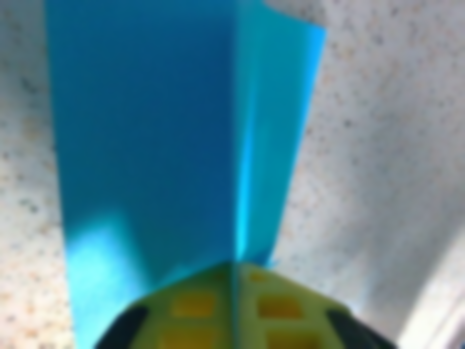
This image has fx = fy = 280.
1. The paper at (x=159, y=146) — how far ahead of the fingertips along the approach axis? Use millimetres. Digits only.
22
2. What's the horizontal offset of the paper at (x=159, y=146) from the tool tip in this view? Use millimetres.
27 left
